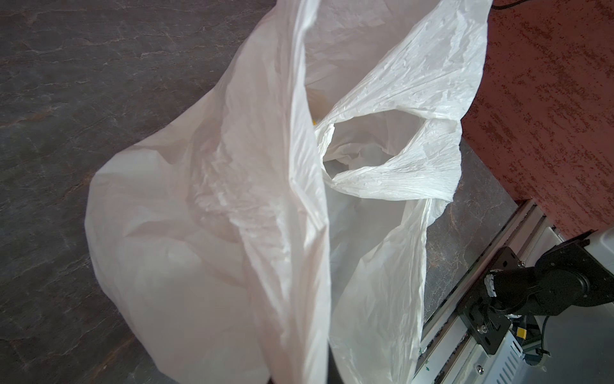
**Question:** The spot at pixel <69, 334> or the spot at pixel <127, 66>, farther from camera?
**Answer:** the spot at pixel <127, 66>

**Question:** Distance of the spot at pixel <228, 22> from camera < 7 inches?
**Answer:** no

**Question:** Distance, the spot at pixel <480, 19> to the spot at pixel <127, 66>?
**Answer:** about 16.8 inches

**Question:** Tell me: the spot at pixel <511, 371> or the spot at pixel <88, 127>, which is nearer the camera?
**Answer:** the spot at pixel <88, 127>

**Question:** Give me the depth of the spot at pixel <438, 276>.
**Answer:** about 13.9 inches

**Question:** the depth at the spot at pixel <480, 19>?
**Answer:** about 4.6 inches

